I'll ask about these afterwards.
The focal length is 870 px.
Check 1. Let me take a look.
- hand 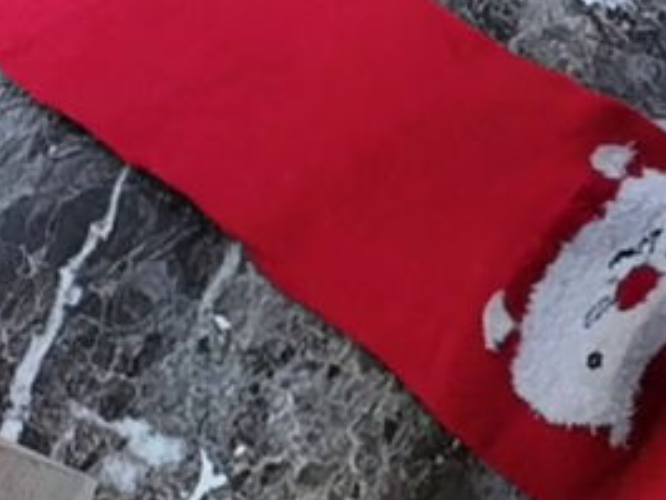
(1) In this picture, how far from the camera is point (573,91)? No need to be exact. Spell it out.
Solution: one hundred ninety-nine millimetres
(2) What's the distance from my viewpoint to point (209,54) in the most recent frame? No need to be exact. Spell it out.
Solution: two hundred eleven millimetres
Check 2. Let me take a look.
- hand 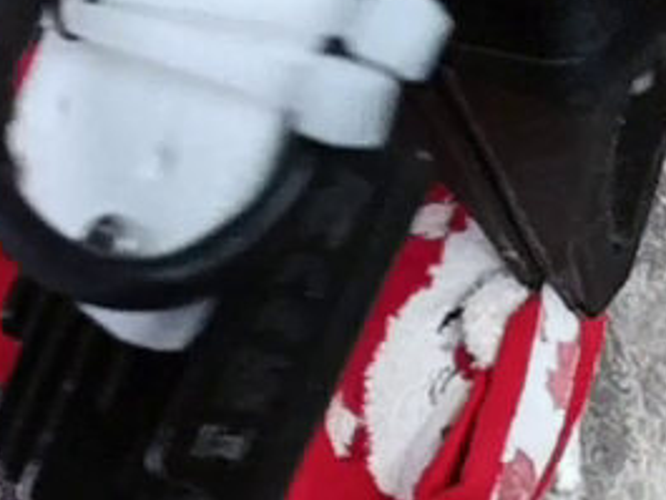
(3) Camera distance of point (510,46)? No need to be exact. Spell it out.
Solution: ninety-seven millimetres
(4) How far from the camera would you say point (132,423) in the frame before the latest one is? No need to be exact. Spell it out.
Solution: one hundred eighty-three millimetres
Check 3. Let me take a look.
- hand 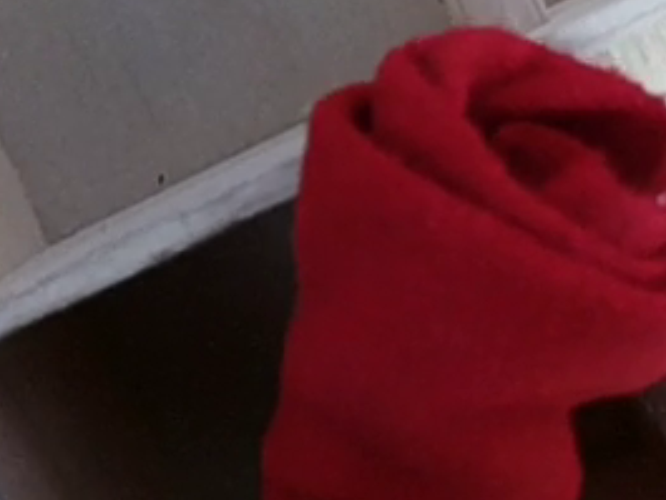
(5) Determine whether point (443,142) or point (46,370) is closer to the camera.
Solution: point (443,142)
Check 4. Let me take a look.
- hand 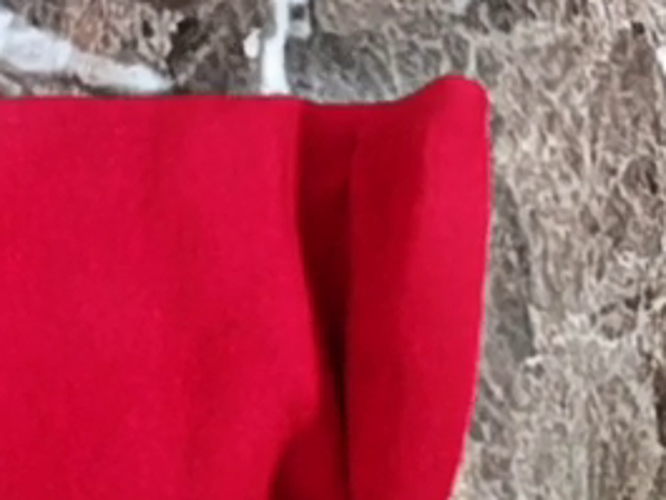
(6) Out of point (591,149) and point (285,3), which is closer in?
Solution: point (285,3)
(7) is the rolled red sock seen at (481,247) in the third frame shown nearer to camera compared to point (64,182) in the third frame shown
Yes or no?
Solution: yes
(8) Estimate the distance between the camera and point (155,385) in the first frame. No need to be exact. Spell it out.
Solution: one hundred eighty-six millimetres
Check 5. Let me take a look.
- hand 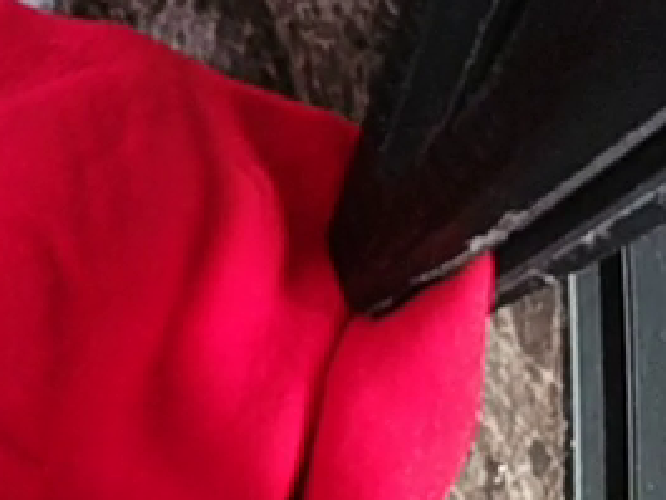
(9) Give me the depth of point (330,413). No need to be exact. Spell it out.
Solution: ninety-seven millimetres
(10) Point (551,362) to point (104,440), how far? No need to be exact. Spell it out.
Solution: eighty-one millimetres
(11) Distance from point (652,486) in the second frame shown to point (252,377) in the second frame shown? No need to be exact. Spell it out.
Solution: one hundred eleven millimetres
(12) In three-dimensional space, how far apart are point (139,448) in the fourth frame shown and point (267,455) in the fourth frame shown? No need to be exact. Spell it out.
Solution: fifteen millimetres
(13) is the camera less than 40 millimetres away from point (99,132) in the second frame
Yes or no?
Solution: no
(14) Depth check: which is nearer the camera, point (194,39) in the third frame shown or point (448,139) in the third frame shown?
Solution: point (448,139) in the third frame shown
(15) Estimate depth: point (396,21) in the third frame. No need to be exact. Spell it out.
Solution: one hundred twenty-three millimetres
